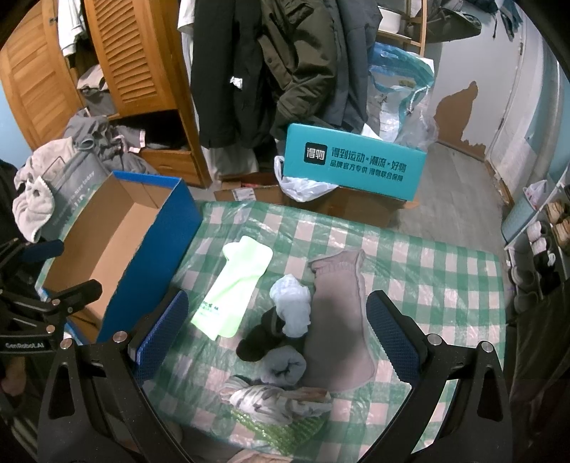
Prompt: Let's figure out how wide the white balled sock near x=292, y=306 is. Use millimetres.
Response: about 48 millimetres

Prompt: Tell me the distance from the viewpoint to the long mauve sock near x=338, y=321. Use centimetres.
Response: about 25.4 centimetres

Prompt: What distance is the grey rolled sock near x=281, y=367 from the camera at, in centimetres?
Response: about 23.1 centimetres

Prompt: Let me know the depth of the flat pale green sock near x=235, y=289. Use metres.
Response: about 0.323 metres

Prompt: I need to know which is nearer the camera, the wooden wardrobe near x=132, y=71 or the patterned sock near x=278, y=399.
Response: the patterned sock

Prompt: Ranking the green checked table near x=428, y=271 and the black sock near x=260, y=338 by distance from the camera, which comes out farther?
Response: the green checked table

